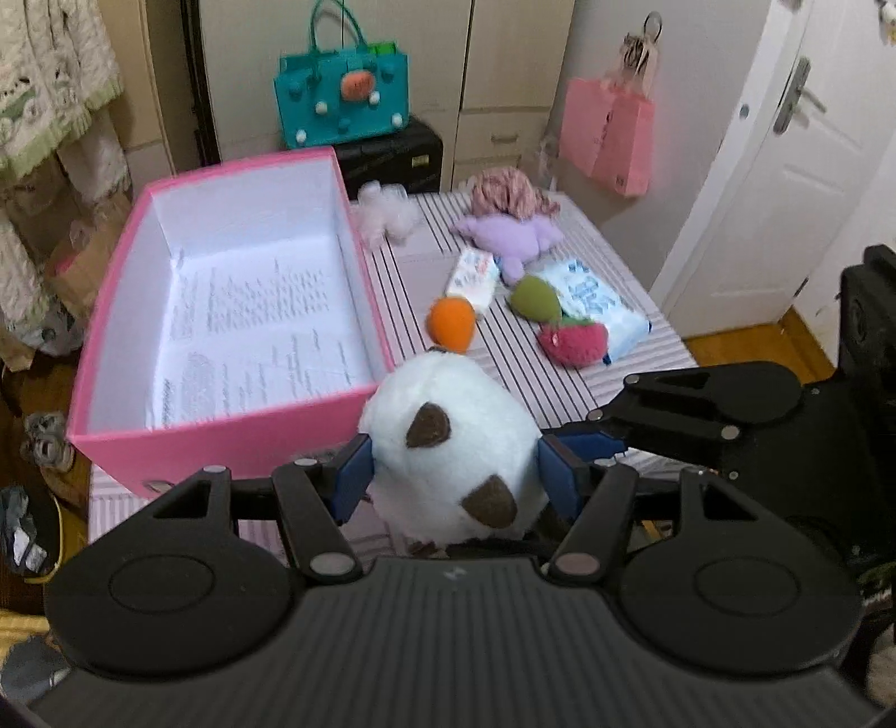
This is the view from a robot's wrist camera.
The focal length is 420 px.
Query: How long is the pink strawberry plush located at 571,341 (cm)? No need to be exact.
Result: 6 cm.
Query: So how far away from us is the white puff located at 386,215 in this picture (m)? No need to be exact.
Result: 0.42 m.
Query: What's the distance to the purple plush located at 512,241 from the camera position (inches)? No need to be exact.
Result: 17 in.
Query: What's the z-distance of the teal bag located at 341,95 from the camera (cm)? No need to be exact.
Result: 75 cm.
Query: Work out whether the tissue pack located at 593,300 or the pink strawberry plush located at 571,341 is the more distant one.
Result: The tissue pack.
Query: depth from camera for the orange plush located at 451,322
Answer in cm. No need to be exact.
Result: 34 cm.
